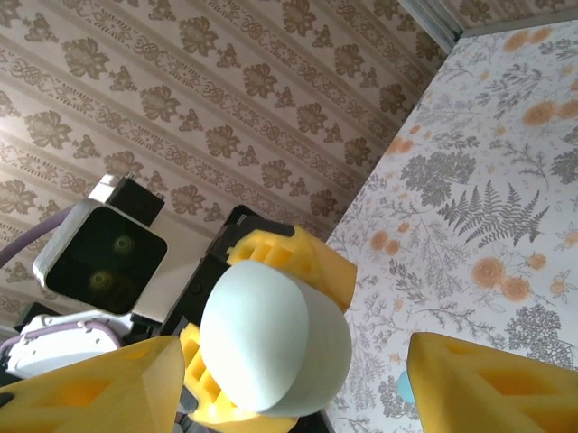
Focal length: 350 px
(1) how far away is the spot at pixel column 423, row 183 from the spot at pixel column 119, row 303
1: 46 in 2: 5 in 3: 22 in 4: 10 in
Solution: 3
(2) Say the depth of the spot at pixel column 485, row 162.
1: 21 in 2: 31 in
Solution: 1
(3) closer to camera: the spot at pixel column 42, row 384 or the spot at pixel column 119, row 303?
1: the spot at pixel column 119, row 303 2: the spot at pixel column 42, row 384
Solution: 2
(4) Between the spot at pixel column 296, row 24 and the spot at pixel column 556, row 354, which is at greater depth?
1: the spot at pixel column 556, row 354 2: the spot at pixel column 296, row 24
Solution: 2
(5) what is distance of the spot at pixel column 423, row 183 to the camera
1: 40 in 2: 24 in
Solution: 2
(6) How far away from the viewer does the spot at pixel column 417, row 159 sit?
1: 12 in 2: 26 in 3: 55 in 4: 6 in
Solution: 2
